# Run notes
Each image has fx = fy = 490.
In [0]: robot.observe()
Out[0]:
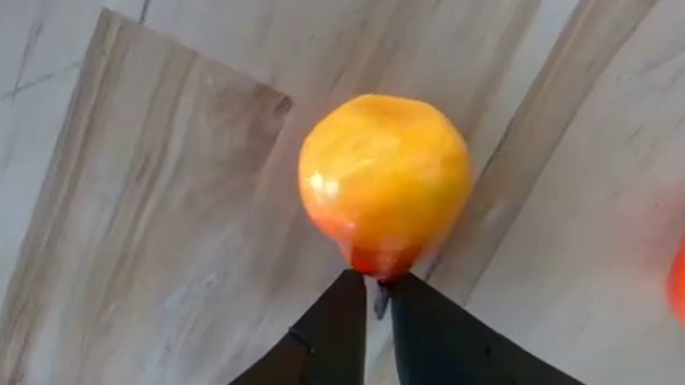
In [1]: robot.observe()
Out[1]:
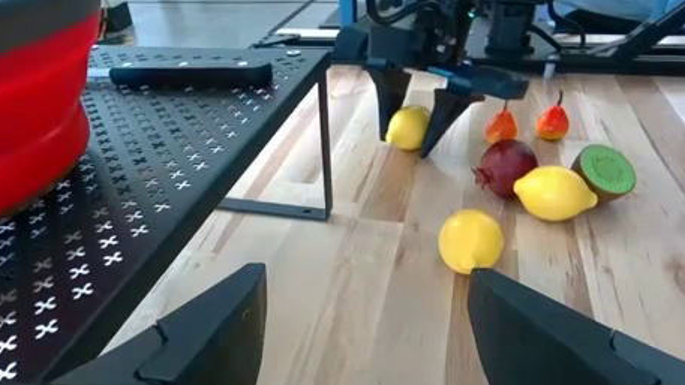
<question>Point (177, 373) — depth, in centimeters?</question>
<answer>5.9</answer>
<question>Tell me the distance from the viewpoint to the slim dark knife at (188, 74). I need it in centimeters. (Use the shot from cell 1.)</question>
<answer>29.7</answer>
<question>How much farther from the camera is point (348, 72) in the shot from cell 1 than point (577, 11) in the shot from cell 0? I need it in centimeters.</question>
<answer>60.4</answer>
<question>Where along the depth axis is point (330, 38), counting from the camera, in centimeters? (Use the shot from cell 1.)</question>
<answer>78.2</answer>
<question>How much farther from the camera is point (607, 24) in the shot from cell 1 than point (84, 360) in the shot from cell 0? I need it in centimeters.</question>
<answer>180.0</answer>
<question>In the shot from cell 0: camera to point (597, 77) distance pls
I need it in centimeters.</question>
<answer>10.0</answer>
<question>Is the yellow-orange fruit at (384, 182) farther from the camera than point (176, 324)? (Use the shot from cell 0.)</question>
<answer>Nope.</answer>
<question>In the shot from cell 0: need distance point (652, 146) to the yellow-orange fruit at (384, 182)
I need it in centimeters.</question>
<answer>6.1</answer>
